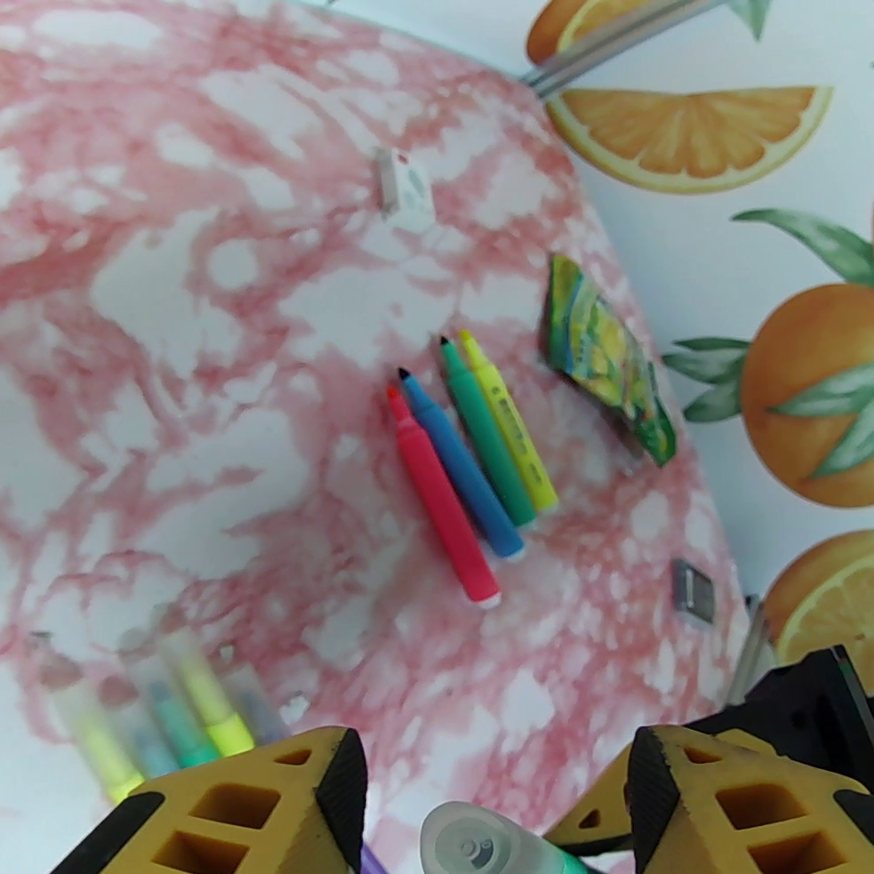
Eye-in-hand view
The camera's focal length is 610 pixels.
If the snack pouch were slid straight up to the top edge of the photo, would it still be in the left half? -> no
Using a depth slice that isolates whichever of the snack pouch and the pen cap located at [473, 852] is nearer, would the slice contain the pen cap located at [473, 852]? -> yes
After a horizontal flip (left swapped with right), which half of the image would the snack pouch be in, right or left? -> left
